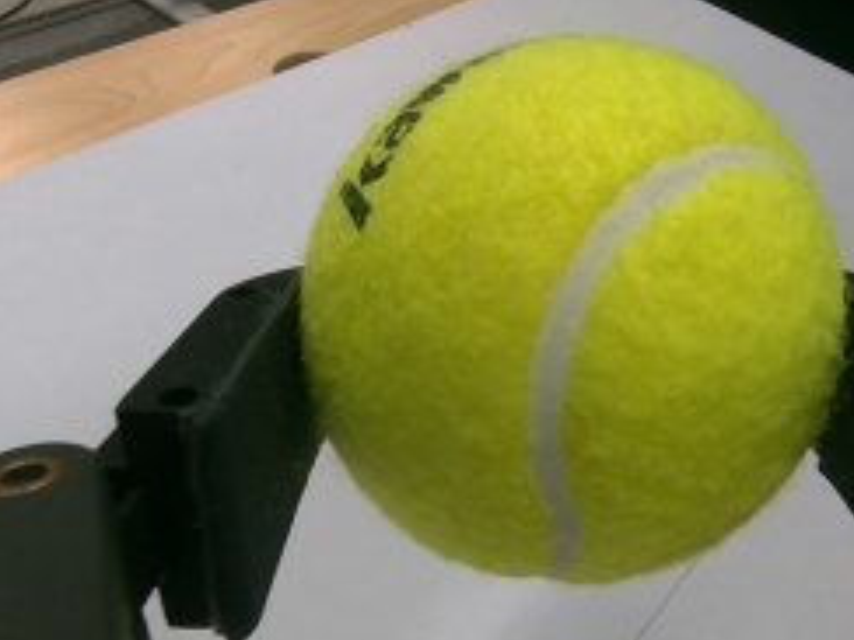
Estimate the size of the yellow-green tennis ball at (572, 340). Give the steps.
Real span ≈ 6.5 cm
Endpoints: (572, 36), (572, 578)
Apparent span = 578 - 36 = 542 px
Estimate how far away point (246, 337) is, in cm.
8.8
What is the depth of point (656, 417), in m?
0.08
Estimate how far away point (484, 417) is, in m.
0.08
